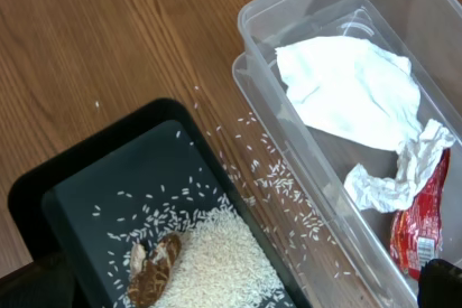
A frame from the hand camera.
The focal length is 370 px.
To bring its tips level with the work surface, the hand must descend 28.3 cm.
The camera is 38.4 cm above the work surface.
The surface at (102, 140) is 1.7 cm above the work surface.
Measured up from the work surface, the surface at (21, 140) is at 0.0 cm.
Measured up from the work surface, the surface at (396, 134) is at 2.2 cm.
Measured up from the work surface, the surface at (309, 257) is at 0.0 cm.
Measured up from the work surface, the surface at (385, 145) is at 1.8 cm.
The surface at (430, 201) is 2.7 cm above the work surface.
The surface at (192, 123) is 1.6 cm above the work surface.
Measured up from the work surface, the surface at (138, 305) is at 2.3 cm.
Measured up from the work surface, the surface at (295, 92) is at 1.8 cm.
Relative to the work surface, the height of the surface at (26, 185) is 2.5 cm.
